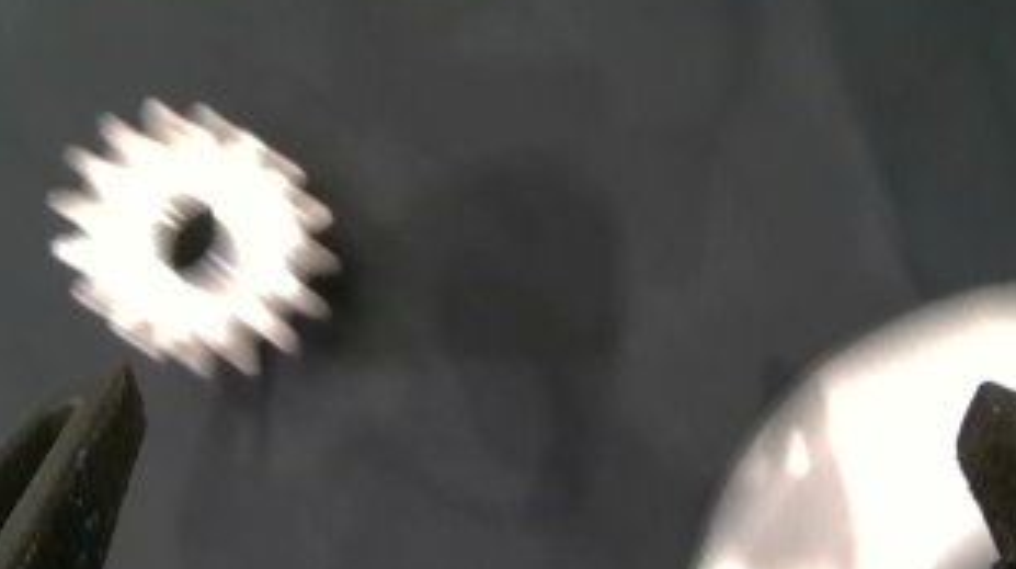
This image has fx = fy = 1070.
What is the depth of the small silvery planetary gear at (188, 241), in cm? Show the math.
True size ≈ 4.2 cm
Opposite edges: (115, 331), (265, 148)
Size in pixels = √((265 − 115)² + (331 − 148)²) = 237 px
Depth = focal length × true size / size in pixels = 1070 × 4.2 / 237 = 19.0 cm
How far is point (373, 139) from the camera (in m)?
0.204
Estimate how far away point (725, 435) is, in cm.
21.6
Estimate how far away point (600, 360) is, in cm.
21.2
